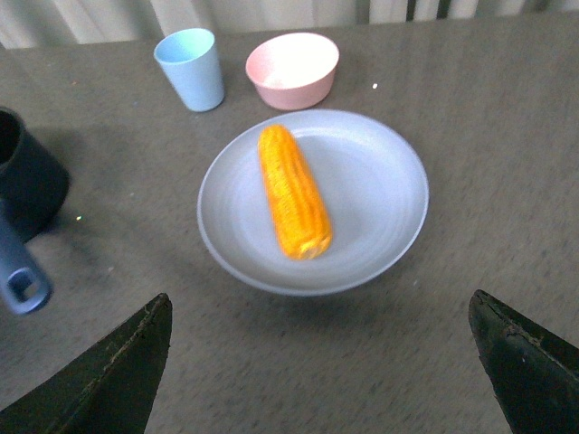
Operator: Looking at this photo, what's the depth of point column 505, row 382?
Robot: About 0.085 metres.
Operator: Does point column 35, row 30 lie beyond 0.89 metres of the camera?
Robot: No
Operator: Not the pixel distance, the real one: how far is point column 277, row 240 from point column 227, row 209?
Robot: Roughly 0.064 metres in a straight line.
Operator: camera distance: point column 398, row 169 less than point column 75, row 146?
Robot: Yes
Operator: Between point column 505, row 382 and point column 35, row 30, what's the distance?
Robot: 0.805 metres
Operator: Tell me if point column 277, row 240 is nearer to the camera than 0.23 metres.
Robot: No
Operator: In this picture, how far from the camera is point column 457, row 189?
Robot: 0.361 metres from the camera.
